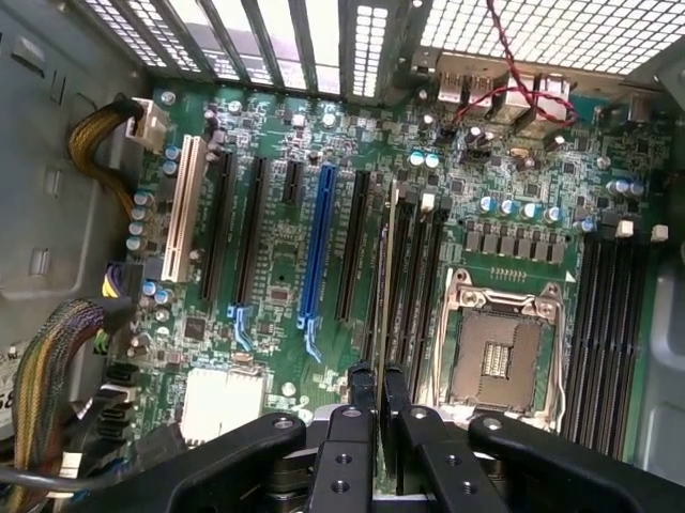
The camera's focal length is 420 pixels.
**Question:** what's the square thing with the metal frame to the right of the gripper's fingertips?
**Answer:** a cpu socket

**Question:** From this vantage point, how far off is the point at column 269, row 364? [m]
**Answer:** 0.255

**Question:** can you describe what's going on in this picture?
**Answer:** it's a look inside an open metal computer case, with a green circuit board covered in slots, chips and capacitors. a black gripper reaches in from the bottom with a thin upright piece between its fingers. bundles of colorful cables run along the left side, and light comes through the vented panel at the top.

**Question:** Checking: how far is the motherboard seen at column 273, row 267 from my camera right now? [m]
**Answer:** 0.257

